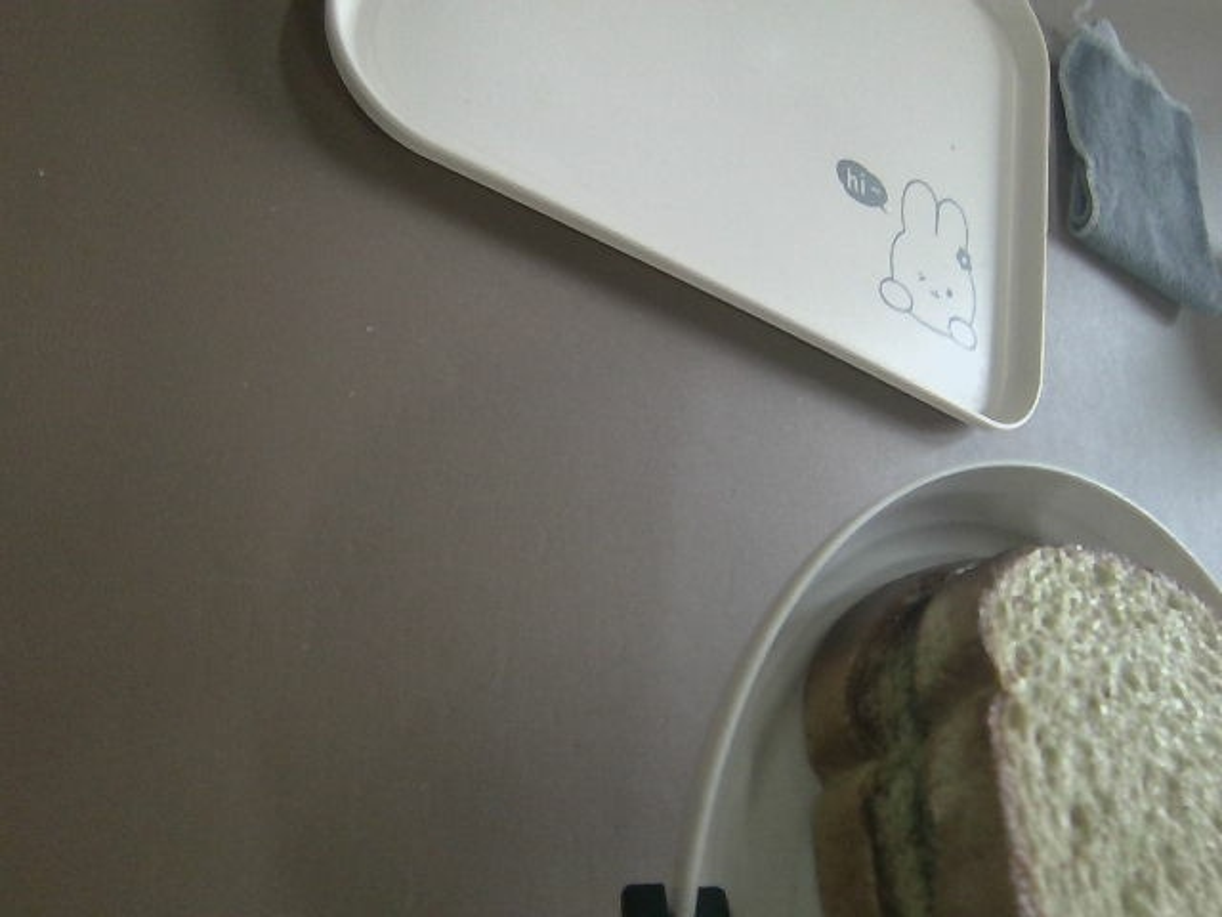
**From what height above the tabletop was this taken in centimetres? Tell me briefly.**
It's 22.1 cm up.

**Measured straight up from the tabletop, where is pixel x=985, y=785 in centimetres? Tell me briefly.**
It's 12.5 cm up.

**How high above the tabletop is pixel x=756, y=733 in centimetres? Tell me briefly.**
Its height is 7.7 cm.

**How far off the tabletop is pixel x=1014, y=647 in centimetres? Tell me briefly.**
Its height is 12.3 cm.

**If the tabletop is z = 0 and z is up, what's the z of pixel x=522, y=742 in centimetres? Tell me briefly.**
It's 0.0 cm up.

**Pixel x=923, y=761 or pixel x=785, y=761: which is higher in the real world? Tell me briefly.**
Pixel x=923, y=761 is higher.

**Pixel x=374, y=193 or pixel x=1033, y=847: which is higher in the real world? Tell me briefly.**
Pixel x=1033, y=847 is higher.

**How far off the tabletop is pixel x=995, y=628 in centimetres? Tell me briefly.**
Its height is 12.1 cm.

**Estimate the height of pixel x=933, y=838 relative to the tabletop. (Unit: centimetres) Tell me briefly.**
It's 11.6 cm up.

